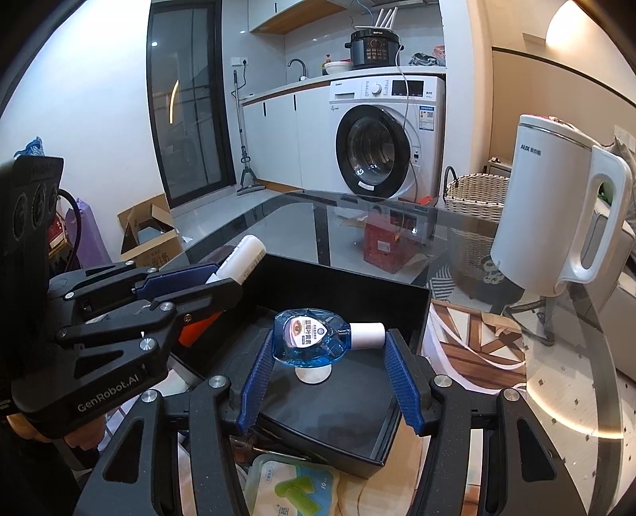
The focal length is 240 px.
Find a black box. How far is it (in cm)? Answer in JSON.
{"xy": [343, 422], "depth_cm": 15.4}
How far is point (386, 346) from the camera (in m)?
0.112
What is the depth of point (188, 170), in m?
1.741
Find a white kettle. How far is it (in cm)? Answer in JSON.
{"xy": [531, 253], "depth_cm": 23.8}
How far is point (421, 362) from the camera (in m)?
0.091
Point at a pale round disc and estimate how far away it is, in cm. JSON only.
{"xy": [317, 375], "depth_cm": 18.5}
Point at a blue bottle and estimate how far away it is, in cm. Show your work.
Location: (310, 337)
Opposite edges: (273, 338), (384, 338)
Size in the image = 384 - 273 = 111 px
Real size ~ 5.4 cm
Depth = focal length * real size / size in the image = 240 * 5.4 / 111 = 11.7 cm
